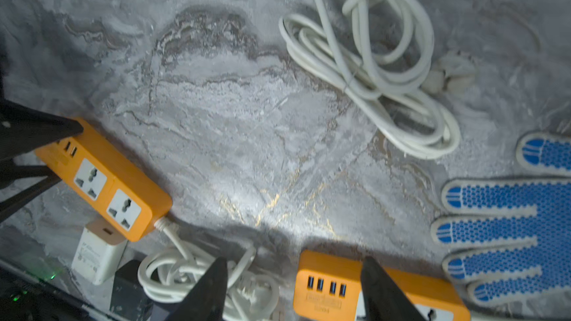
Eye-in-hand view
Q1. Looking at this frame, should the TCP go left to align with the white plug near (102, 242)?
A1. yes

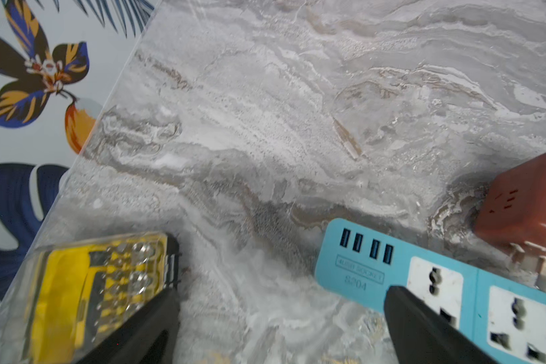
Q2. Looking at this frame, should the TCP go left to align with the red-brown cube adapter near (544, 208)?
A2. no

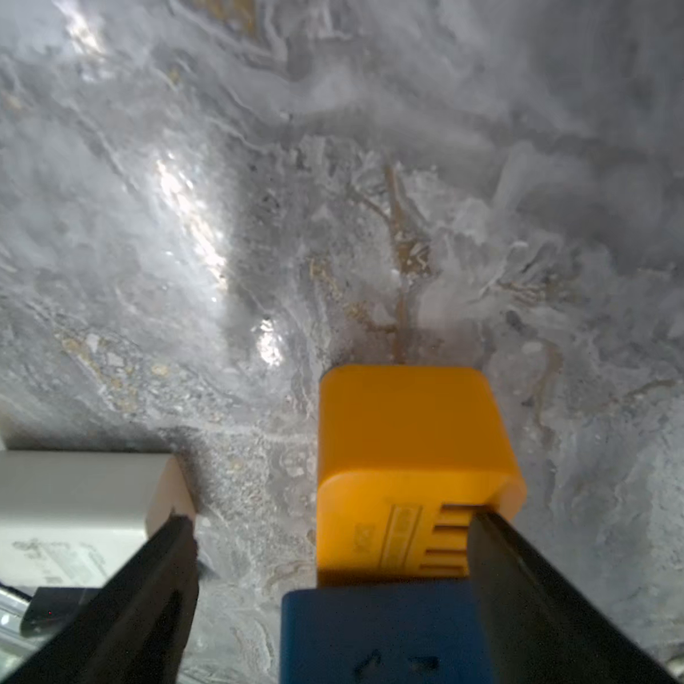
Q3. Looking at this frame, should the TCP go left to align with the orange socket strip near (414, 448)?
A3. no

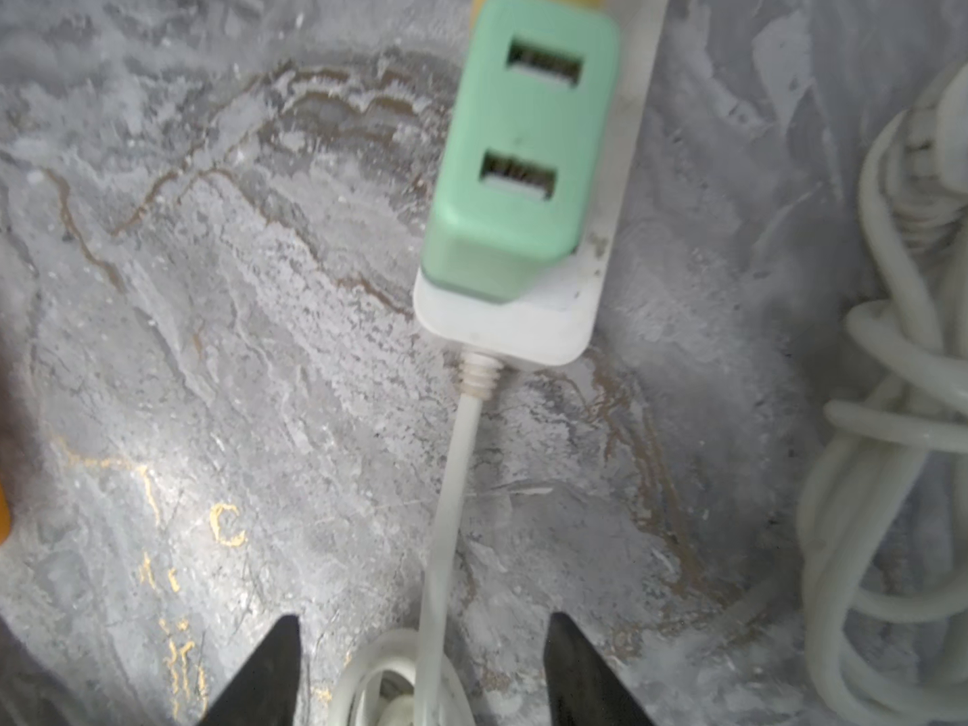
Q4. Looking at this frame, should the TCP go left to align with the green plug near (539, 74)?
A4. no

